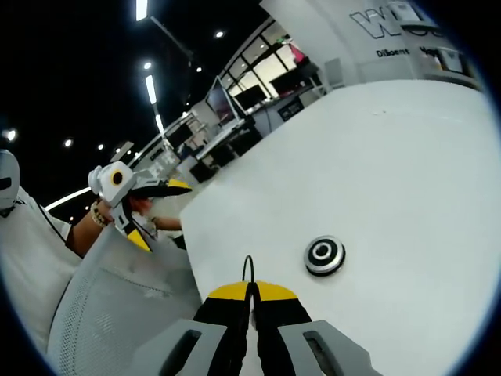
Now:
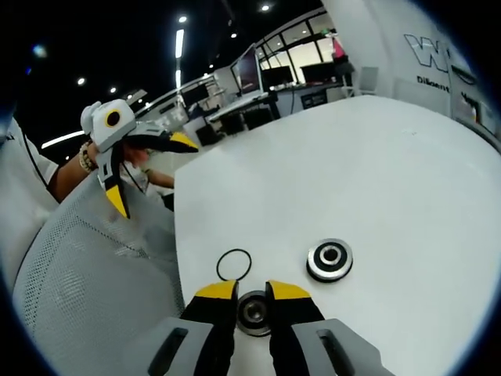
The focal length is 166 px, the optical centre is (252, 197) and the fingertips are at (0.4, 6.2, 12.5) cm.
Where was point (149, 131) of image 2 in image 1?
[149, 183]
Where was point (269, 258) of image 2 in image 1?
[272, 263]
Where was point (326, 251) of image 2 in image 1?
[318, 248]
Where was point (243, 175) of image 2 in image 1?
[241, 201]
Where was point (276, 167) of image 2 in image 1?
[268, 185]
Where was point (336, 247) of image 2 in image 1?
[326, 242]
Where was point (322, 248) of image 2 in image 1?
[314, 246]
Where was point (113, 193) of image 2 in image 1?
[134, 235]
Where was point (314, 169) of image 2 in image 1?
[300, 178]
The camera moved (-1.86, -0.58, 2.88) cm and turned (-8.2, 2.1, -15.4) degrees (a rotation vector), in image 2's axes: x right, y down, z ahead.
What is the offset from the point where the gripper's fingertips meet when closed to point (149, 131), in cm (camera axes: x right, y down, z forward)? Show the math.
In image 1: (149, 183)
Lens distortion: too large to triangulate
Estimated depth: about 20.5 cm
Right of the camera: about -15.8 cm
Down from the camera: about -10.1 cm
From the fingertips = (right, down, depth) - fingertips = (-15.8, -10.1, 20.5) - (0.4, 6.2, 12.5) = (-16.2, -16.3, 8.0) cm
Is that point where the fingertips would close? no
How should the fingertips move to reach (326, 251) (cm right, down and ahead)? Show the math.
In image 1: (318, 248)
Lens distortion: too large to triangulate
Estimated depth: about 13.3 cm
Right of the camera: about 6.7 cm
Down from the camera: about 4.8 cm
From the fingertips = (right, down, depth) - fingertips = (6.7, 4.8, 13.3) - (0.4, 6.2, 12.5) = (6.3, -1.4, 0.8) cm
Is that point where the fingertips would close? no
